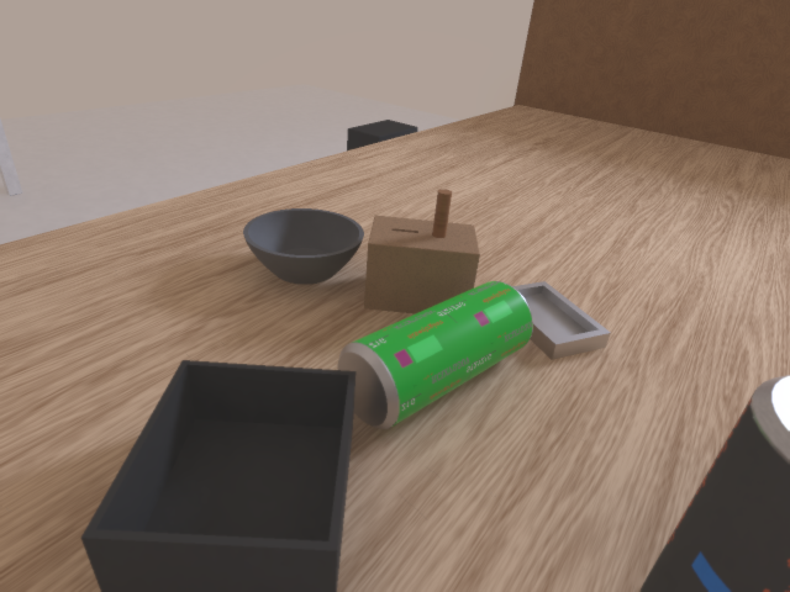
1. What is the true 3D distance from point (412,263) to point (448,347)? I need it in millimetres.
Around 106 millimeters
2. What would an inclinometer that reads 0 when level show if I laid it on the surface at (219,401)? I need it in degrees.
Around 90 degrees
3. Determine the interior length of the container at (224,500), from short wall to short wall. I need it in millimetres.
Around 97 millimeters
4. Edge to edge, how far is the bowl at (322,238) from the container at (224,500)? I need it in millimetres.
Around 139 millimeters
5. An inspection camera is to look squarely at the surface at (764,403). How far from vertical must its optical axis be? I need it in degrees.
Around 45 degrees
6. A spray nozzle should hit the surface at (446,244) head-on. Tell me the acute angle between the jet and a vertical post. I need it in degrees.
Around 1 degree
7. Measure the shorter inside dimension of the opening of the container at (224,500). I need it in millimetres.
Around 86 millimeters
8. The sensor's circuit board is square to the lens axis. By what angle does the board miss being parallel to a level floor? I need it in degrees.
Around 59 degrees
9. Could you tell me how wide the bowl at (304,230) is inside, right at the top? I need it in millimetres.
Around 94 millimeters
